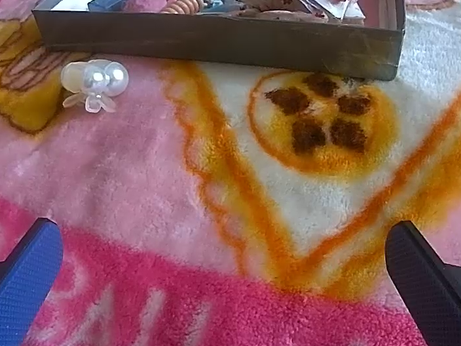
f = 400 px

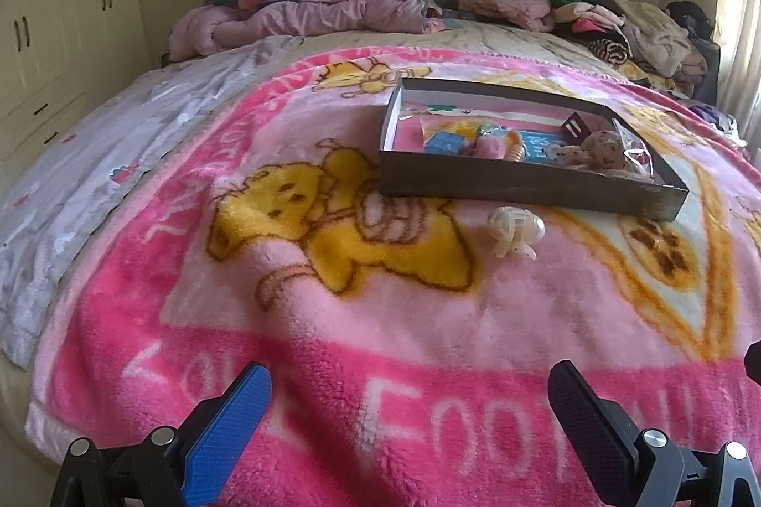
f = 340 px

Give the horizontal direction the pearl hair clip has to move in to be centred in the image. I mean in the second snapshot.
left

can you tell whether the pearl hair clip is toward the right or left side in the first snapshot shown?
left

